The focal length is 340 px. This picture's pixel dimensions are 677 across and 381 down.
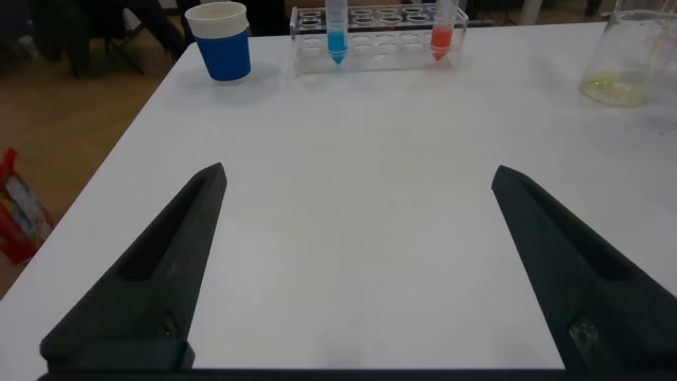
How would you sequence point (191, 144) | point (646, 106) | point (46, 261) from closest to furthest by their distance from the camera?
point (46, 261) → point (191, 144) → point (646, 106)

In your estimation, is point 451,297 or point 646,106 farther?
point 646,106

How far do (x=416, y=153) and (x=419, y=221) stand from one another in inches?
3.66

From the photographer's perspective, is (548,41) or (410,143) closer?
(410,143)

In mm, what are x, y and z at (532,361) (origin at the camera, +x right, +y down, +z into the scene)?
(121, 104, 204)

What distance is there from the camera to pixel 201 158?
1.174 feet

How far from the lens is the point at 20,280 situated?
0.831 ft

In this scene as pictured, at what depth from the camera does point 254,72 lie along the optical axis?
503 mm

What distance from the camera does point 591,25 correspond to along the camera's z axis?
2.035ft

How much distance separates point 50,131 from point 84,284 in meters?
1.890

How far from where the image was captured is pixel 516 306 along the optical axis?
9.06 inches

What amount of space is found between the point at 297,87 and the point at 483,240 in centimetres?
31.5

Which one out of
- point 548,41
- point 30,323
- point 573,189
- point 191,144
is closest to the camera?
point 30,323

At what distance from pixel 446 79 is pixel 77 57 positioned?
224.5 cm

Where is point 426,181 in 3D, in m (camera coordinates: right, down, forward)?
(0.089, -0.007, 0.322)

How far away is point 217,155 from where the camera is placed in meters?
0.360

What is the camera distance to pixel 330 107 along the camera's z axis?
1.392ft

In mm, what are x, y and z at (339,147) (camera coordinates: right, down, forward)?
(7, -44, 364)

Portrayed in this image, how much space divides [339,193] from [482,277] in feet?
0.451

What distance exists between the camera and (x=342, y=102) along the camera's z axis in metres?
0.435

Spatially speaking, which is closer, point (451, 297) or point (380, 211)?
point (451, 297)

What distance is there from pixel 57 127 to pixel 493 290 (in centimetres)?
211.4

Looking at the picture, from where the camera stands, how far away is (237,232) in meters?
0.283
